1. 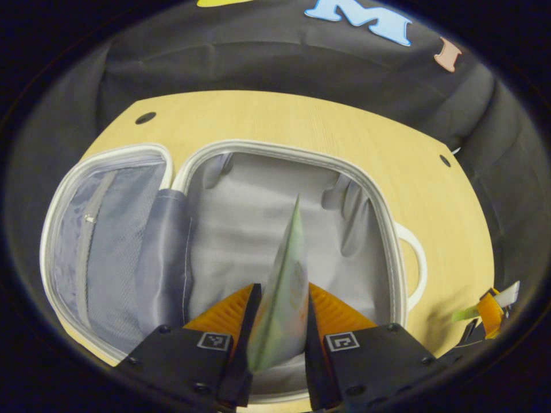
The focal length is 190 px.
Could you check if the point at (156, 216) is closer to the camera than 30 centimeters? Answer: yes
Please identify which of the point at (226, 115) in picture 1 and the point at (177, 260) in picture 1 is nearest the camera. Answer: the point at (177, 260) in picture 1
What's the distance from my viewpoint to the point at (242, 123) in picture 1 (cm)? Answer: 33.3 centimeters
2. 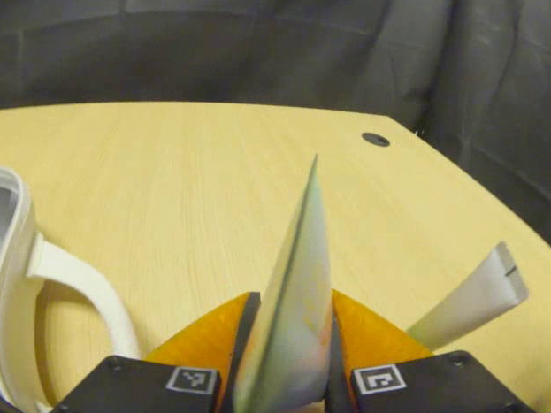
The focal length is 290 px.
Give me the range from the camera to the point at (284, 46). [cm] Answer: 60.6 centimeters
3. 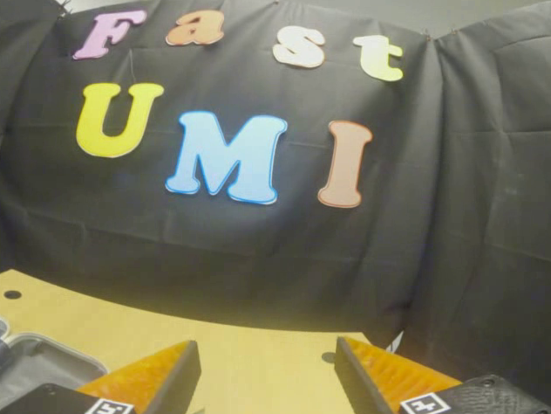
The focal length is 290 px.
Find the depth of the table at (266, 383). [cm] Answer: 45.7 centimeters
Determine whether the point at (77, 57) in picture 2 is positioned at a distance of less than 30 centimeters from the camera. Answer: no
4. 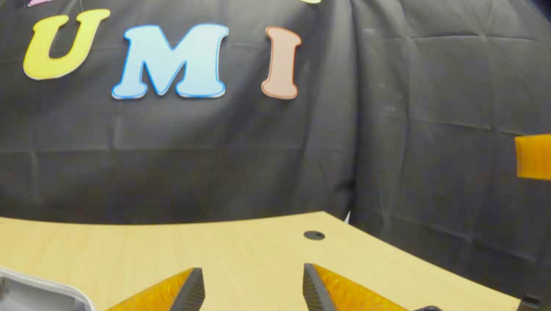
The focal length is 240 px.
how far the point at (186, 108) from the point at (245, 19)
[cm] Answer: 47.3 centimeters
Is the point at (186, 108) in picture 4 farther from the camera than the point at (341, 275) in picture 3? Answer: no
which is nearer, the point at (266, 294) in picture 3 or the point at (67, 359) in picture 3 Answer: the point at (67, 359) in picture 3
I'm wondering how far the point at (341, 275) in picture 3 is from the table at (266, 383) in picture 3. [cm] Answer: 45.8 centimeters
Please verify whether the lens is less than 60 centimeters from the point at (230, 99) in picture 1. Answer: yes
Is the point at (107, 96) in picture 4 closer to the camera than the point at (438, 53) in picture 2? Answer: yes
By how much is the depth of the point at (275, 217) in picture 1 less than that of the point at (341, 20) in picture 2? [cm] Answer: 35.0 centimeters
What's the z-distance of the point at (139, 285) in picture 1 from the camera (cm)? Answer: 10.8 centimeters
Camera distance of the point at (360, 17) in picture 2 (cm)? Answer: 56.6 centimeters
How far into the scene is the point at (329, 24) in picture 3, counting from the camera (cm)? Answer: 78.3 centimeters
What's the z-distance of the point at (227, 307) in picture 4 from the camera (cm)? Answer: 26.8 centimeters
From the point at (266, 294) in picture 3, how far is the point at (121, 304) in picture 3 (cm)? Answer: 47.0 centimeters
